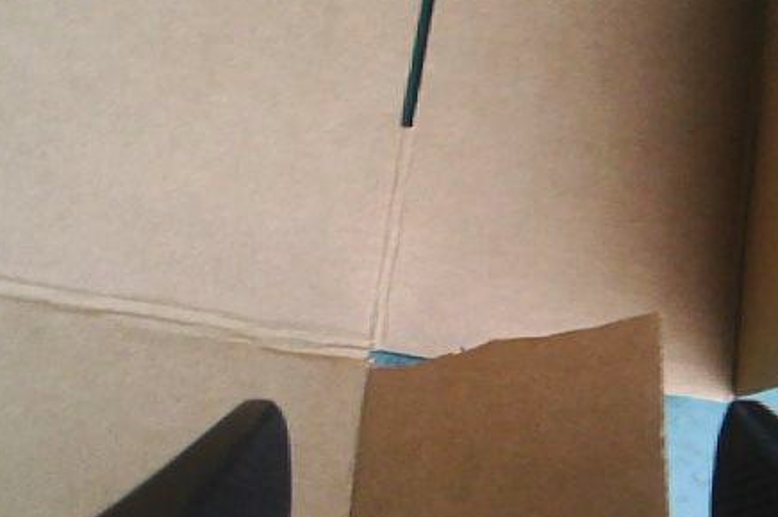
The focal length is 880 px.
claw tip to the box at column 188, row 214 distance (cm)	13
